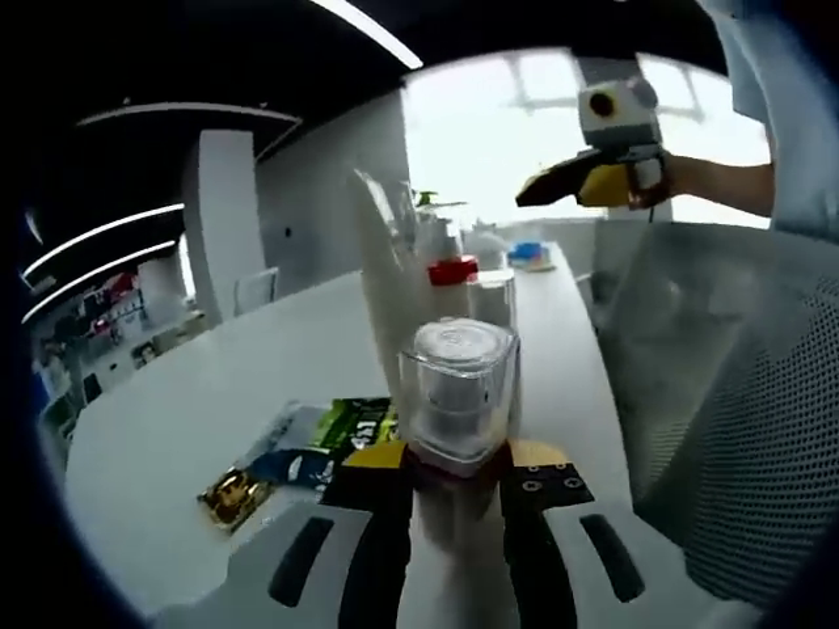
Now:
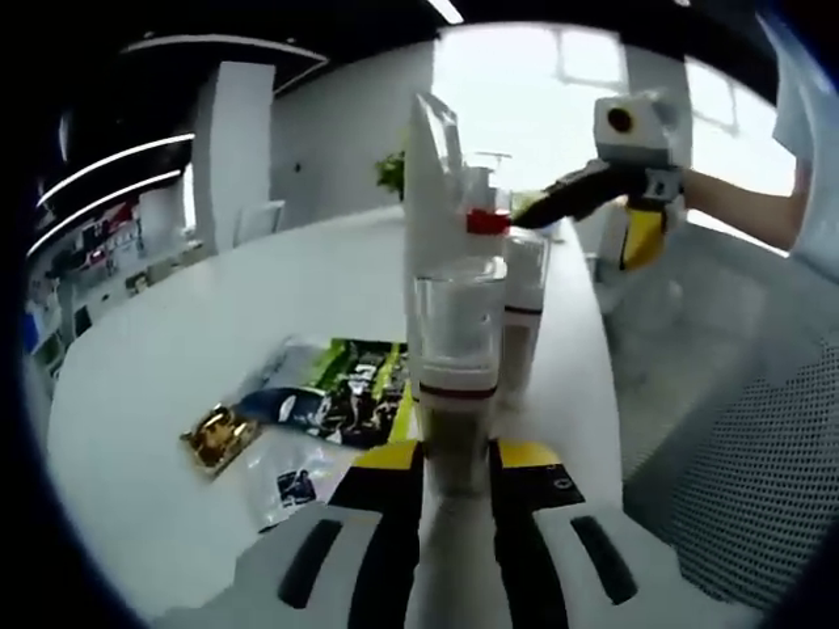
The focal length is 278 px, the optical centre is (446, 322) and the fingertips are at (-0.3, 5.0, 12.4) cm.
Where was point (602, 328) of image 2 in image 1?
[598, 348]
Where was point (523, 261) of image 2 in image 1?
[490, 304]
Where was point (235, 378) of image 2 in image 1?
[245, 442]
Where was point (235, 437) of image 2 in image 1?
[249, 496]
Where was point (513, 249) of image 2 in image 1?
[478, 294]
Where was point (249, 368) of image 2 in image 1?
[258, 433]
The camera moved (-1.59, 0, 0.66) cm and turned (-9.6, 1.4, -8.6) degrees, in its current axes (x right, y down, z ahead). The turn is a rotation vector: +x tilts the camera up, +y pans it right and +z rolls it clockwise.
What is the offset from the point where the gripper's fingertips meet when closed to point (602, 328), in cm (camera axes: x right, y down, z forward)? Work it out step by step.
Match in image 1: (598, 348)
Lens distortion: too large to triangulate
Depth by eye ≈ 29.6 cm
Right of the camera ≈ 18.7 cm
Down from the camera ≈ 0.6 cm
From the fingertips = (right, down, depth) - fingertips = (18.7, 0.6, 29.6) - (-0.3, 5.0, 12.4) = (19.0, -4.4, 17.2) cm
Is that point where the fingertips would close? no
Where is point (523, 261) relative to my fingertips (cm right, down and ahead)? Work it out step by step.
Match in image 1: (490, 304)
Lens distortion: too large to triangulate
Depth by eye ≈ 13.8 cm
Right of the camera ≈ 4.0 cm
Down from the camera ≈ -3.2 cm
From the fingertips = (right, down, depth) - fingertips = (4.0, -3.2, 13.8) - (-0.3, 5.0, 12.4) = (4.3, -8.2, 1.4) cm
Is that point where the fingertips would close? no
